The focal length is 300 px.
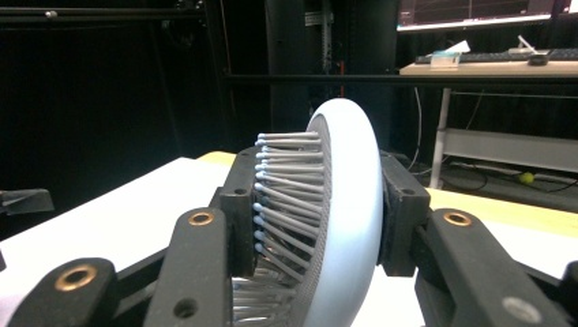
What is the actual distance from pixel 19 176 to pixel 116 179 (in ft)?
1.067

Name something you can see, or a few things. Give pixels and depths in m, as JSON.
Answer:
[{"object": "brush", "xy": [344, 224], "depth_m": 0.072}]

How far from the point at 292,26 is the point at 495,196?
4.815 feet

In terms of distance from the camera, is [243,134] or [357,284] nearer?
[357,284]

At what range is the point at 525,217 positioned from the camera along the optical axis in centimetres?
41.3

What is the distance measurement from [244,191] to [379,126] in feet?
5.620

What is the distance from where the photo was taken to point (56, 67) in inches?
40.37

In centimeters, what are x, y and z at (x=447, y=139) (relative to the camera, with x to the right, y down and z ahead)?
(85.9, -12.9, 159.0)

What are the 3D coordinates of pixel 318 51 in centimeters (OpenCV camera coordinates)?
(20.4, -76.8, 201.9)

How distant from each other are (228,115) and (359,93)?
824 millimetres

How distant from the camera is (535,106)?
4.956 feet

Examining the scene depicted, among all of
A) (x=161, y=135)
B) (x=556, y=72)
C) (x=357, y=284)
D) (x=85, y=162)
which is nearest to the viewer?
(x=357, y=284)

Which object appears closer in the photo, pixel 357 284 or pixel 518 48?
pixel 357 284

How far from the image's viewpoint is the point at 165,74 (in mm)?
1395

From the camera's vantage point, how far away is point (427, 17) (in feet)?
4.488

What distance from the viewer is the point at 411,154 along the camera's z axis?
5.820 feet

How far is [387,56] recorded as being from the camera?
59.39 inches

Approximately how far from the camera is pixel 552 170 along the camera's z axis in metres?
1.712
